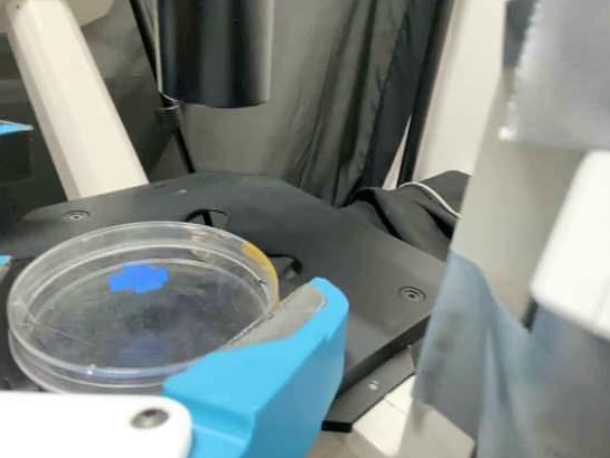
The depth at the spot at pixel (328, 113) is 110.5 cm.
The distance between the lens and the taped post at (589, 72) is 7.3 cm.
Measured in 3D, the distance from the spot at pixel (476, 264) to the taped post at (589, 72) is 5.3 cm.
Between the spot at pixel (76, 21) and the spot at pixel (401, 302), the greater distance from the camera belongs to the spot at pixel (76, 21).
The distance between the camera and the spot at pixel (476, 264) comes out to 11.6 cm.
The 3D distance between the spot at pixel (560, 360) and the spot at pixel (549, 114) comes to 4.8 cm.
